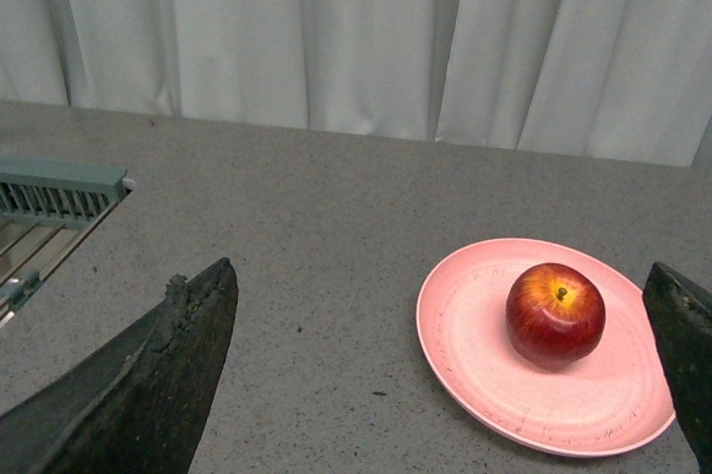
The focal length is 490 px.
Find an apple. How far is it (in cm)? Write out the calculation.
Position in the image: (554, 312)
Opposite edges: (517, 352), (588, 281)
Span in pixels = √((588 − 517)² + (352 − 281)²) = 100 px
Physical span ≈ 8.3 cm
Depth = focal length × physical span / span in pixels = 490 × 8.3 / 100 = 40.7 cm
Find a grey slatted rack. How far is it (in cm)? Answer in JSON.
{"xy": [49, 194], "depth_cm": 64.2}
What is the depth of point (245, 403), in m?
0.376
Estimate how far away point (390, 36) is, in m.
0.674
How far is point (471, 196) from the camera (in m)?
0.634
